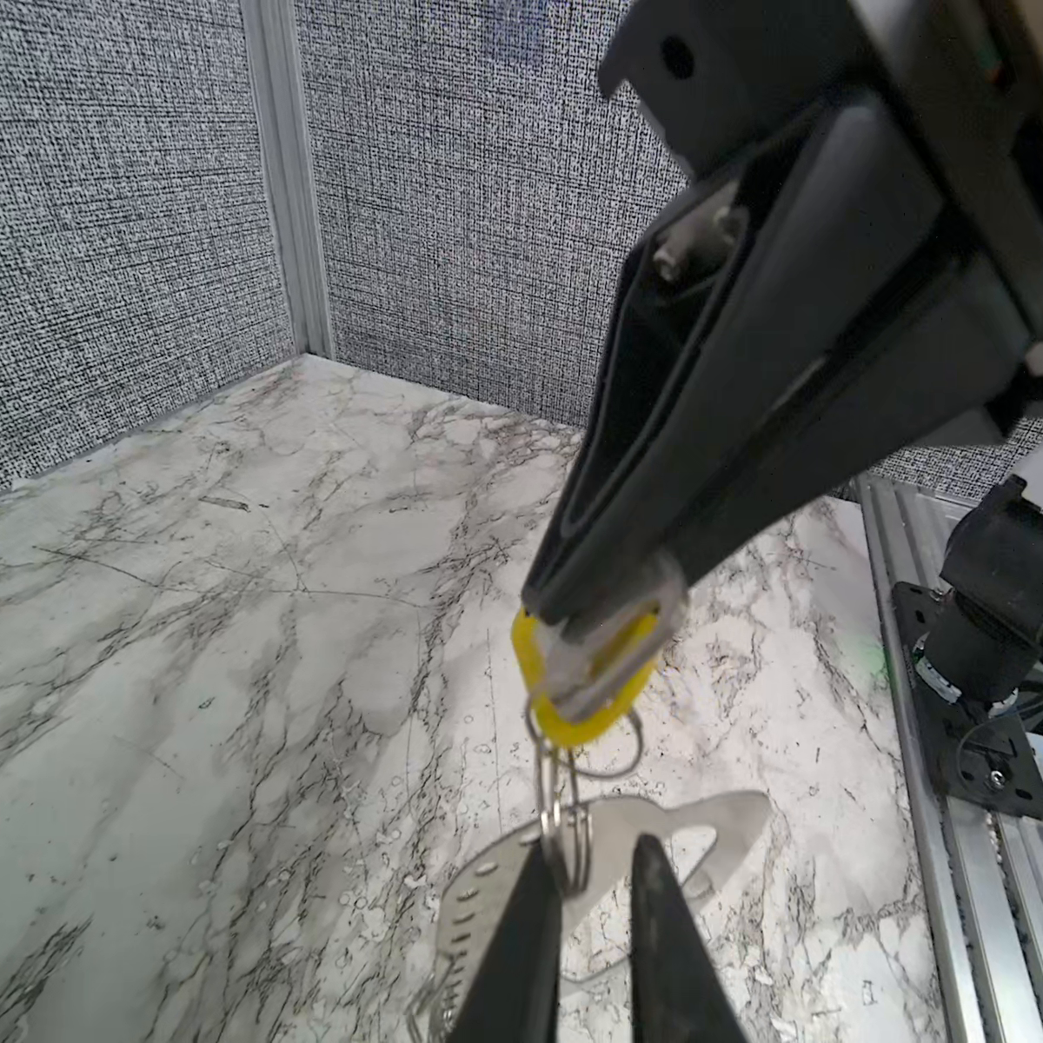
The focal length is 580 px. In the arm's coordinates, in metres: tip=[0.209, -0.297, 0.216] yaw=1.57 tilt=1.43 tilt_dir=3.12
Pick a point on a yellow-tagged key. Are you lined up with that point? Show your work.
Yellow-tagged key: pixel (587, 723)
Spot straight below the gripper: (587, 873)
Error right in the picture ≈ -0.004 m
Error up in the picture ≈ 0.003 m
Picture right, in the arm's axes = (cos(yaw), sin(yaw)) = (cos(1.57), sin(1.57)) = (0.001, 1.000)
Picture up, in the arm's axes = (-sin(yaw), cos(yaw)) = (-1.000, 0.001)
Move = error right × picture right + error up × picture up = -0.004 × (0.001, 1.000) + 0.003 × (-1.000, 0.001) = (-0.003, -0.004) m
Target = tip + move = (0.209, -0.297) + (-0.003, -0.004) = (0.206, -0.301) m
Length of the move = √((-0.003)² + (-0.004)²) = 0.005 m
Lined up (within 0.02 m)? 0.005 < 0.02, so yes
